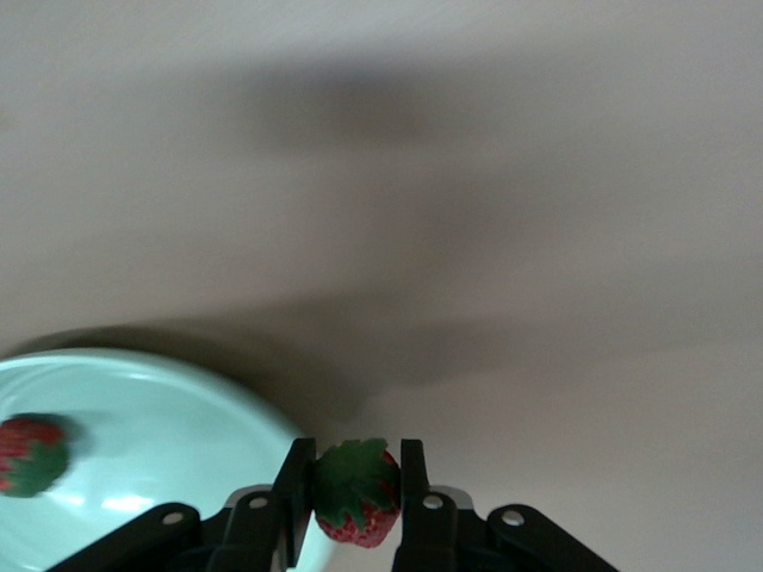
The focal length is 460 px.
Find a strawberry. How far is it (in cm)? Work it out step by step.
Location: (355, 479)
Endpoints: (356, 440), (356, 543)
Size in pixels = 543 - 440 = 103 px
True size ~ 3.1 cm
Depth = focal length * true size / size in pixels = 460 * 3.1 / 103 = 13.8 cm
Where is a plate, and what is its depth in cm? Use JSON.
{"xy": [168, 431], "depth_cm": 22.6}
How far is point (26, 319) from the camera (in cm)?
19.9
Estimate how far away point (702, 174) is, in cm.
18.0
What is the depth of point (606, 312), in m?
0.208
